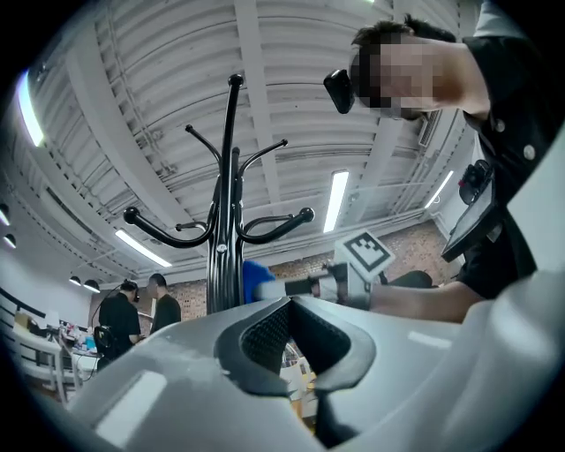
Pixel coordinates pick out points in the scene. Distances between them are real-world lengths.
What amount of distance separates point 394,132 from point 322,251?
2.59 meters

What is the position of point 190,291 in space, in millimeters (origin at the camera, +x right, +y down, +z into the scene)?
(-2313, 1423, 2543)

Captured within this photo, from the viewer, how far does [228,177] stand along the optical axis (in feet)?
0.58

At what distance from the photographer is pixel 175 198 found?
1664mm

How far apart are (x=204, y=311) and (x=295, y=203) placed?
2.94 meters

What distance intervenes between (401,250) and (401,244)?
20.8 cm

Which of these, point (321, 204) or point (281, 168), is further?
point (321, 204)

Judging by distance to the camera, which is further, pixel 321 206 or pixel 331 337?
pixel 321 206

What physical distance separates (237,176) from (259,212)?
7.097 ft

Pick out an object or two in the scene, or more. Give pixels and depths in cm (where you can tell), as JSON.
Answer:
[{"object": "pole", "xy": [222, 257], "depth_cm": 15.1}, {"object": "cloth", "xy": [257, 276]}]

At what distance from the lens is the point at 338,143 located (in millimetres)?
1624

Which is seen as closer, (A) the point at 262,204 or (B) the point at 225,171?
(B) the point at 225,171

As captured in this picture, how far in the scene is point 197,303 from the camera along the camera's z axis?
7.882 ft

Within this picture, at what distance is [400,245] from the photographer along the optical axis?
302.7 cm

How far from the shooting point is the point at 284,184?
201.9 centimetres

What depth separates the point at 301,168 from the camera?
184.6 centimetres

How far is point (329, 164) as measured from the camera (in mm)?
1883

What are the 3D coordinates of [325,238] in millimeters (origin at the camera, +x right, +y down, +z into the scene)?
(806, 163, 2847)
